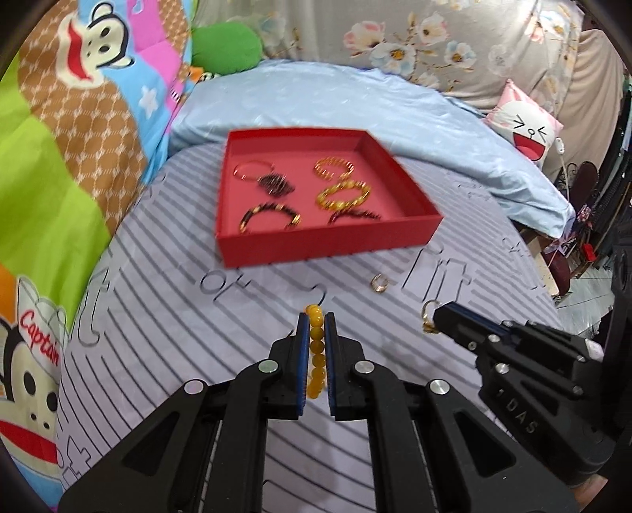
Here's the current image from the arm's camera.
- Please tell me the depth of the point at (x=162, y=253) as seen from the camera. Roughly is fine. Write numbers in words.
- two hundred thirty-three millimetres
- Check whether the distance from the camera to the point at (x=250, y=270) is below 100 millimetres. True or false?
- false
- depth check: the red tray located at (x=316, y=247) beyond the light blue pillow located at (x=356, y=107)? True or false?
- false
